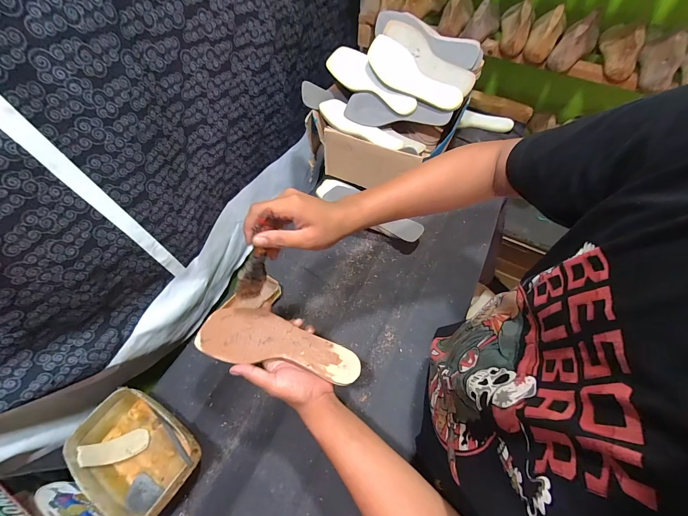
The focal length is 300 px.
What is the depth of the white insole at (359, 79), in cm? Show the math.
Edges: (335, 50), (408, 115)
True size ≈ 22.9 cm
Size in pixels = √((408 - 335)² + (115 - 50)²) = 98 px
Depth = focal length · true size / size in pixels = 300 · 22.9 / 98 = 70.1 cm
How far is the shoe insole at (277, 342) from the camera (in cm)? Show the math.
Edges: (198, 330), (360, 363)
True size ≈ 24.4 cm
Size in pixels = √((360 - 198)² + (363 - 330)²) = 165 px
Depth = focal length · true size / size in pixels = 300 · 24.4 / 165 = 44.4 cm
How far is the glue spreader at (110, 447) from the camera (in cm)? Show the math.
Edges: (76, 460), (150, 438)
True size ≈ 12.5 cm
Size in pixels = √((150 - 76)² + (460 - 438)²) = 77 px
Depth = focal length · true size / size in pixels = 300 · 12.5 / 77 = 48.7 cm
